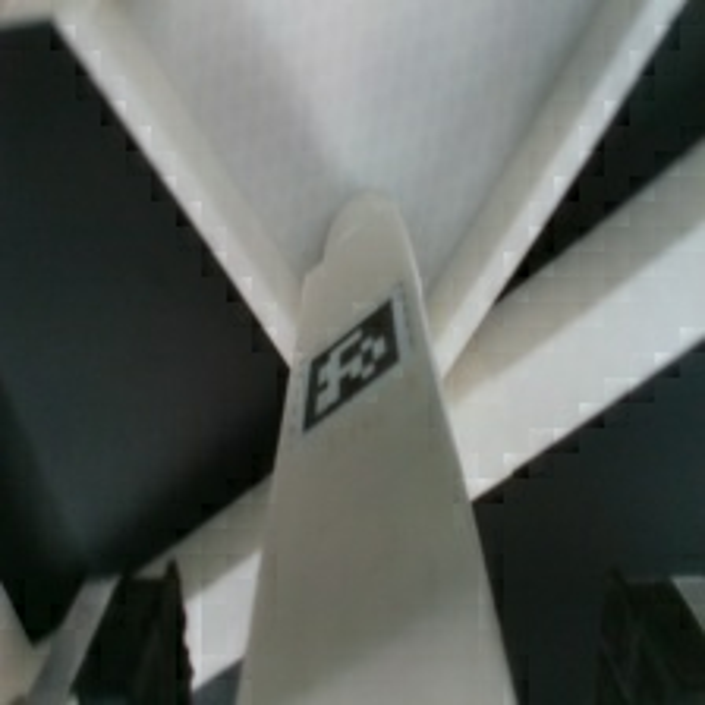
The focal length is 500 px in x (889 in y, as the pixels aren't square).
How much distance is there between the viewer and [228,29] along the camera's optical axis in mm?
164

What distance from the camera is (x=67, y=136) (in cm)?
17.2

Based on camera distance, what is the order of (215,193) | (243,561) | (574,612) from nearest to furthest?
1. (215,193)
2. (243,561)
3. (574,612)

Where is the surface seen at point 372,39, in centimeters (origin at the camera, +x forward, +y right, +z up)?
(16.4, 0.5, 5.7)

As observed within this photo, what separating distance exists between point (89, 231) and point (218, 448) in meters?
0.064

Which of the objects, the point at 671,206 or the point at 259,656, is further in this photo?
the point at 671,206

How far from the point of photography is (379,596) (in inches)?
2.50

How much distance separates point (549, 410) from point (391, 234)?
6.2cm

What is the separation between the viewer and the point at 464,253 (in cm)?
17.1

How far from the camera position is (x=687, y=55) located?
0.166m

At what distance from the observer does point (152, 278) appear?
0.182 metres

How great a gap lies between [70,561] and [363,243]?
5.96 inches

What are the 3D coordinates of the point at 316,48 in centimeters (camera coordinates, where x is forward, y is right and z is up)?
(16.5, -1.4, 5.6)

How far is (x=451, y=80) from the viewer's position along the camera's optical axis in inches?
6.56

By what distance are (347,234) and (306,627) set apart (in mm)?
106

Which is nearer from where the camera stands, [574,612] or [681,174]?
[681,174]

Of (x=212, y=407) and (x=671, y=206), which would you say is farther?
(x=212, y=407)

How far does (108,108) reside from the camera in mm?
170

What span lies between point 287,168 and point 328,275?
3.7cm

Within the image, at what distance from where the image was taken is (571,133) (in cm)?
14.5

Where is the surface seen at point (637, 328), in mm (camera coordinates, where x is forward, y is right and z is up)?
(155, 87, 3)

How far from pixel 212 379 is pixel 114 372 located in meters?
0.037

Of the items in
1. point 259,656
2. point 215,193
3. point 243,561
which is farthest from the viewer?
point 243,561
